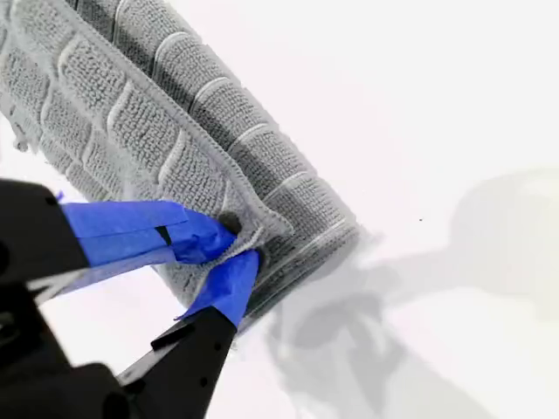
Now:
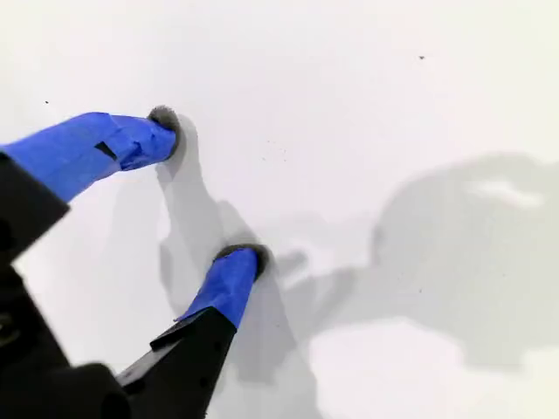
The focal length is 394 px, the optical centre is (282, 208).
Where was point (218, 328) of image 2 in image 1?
on the gripper
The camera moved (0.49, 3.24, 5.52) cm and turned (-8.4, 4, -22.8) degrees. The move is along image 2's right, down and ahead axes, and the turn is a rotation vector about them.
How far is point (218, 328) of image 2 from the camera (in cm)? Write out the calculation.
In image 1: it moves with the camera, so can't triangulate
Estimated depth ≈ 9.9 cm
